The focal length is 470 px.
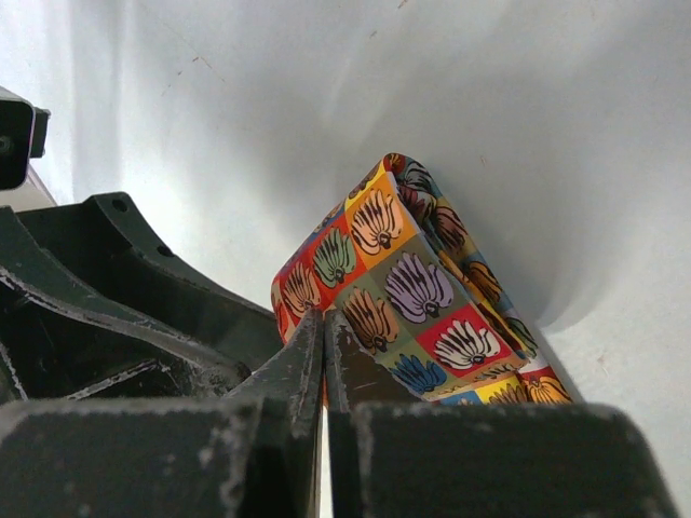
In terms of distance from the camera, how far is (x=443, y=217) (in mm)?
159

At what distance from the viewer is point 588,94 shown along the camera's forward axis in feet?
0.406

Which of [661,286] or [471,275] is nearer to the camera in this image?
[661,286]

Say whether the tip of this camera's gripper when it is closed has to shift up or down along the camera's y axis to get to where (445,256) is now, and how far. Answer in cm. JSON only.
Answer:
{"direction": "up", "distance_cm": 1.9}

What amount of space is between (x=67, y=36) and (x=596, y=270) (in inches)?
14.71

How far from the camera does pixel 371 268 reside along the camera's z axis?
0.138 metres

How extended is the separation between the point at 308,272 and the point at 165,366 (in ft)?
0.190

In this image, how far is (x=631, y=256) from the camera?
0.430ft

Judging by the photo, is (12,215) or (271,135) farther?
(271,135)

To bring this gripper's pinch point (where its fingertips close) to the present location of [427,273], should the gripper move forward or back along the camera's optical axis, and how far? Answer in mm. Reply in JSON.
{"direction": "back", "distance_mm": 19}

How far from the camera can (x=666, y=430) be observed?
0.465 ft

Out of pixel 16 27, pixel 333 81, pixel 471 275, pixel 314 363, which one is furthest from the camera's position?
pixel 16 27

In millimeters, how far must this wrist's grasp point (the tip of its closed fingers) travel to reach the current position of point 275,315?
25

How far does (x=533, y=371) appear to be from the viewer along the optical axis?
15.9 centimetres

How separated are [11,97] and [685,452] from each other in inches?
10.86

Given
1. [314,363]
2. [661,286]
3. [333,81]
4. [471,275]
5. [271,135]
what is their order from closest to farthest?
[314,363] → [661,286] → [471,275] → [333,81] → [271,135]

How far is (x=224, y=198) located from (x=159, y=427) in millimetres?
242

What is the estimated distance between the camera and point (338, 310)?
0.460 ft

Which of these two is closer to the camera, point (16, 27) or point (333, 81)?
point (333, 81)

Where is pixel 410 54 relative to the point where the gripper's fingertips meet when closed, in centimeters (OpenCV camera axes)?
(2.9, -8.5, 0.4)

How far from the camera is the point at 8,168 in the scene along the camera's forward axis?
7.76 inches

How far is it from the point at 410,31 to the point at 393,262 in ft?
0.252

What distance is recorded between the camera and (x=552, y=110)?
5.17 inches

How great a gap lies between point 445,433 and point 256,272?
242mm

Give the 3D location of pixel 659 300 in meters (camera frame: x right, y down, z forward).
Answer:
(0.086, 0.011, 0.130)

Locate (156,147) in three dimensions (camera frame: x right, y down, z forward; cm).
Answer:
(-12.3, -7.3, 29.6)

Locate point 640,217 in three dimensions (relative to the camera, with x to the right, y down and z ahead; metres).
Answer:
(0.078, -0.011, 0.126)
